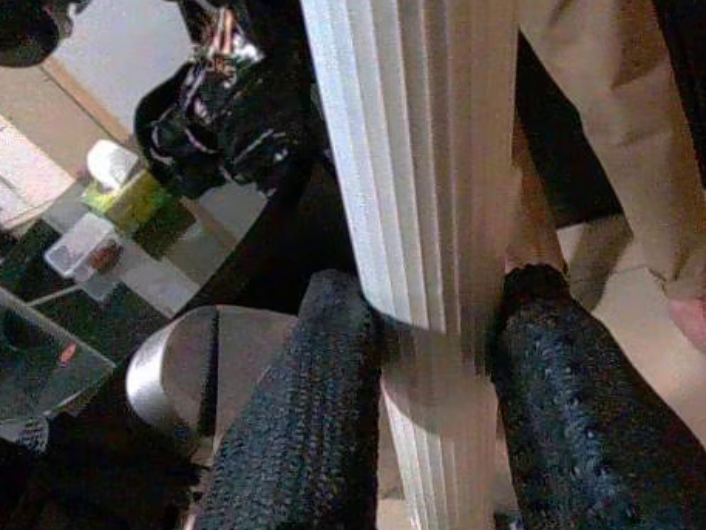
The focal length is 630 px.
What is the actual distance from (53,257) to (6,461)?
910 mm

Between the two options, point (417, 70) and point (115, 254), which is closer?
point (417, 70)

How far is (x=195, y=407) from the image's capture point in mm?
317

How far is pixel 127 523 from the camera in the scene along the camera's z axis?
274mm

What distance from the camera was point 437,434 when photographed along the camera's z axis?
10.9 cm

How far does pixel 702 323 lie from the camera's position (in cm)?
75.5

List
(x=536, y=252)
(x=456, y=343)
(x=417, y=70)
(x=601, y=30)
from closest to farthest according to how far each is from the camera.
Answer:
(x=417, y=70) → (x=456, y=343) → (x=601, y=30) → (x=536, y=252)

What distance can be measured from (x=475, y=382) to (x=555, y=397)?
3.1cm

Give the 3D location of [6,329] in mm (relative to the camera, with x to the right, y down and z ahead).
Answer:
(-601, 111, 1121)

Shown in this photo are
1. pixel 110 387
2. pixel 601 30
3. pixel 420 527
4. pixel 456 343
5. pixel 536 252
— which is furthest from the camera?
pixel 536 252

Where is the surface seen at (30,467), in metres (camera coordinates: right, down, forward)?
(-0.121, 0.076, 0.244)

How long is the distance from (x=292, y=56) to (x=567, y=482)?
0.811 meters

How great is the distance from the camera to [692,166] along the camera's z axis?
0.675 metres

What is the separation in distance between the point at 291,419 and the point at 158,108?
45.01 inches

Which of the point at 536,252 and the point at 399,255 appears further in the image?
the point at 536,252

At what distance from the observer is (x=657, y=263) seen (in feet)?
2.471

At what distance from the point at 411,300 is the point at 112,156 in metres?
1.053

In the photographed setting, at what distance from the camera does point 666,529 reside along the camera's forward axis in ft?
0.179

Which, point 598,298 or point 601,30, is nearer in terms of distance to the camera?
point 601,30

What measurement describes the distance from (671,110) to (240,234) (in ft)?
1.900

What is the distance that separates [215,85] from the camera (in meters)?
0.863

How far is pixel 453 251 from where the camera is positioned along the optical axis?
0.248 feet

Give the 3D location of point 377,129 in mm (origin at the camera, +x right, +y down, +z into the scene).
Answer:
(3, -14, 64)
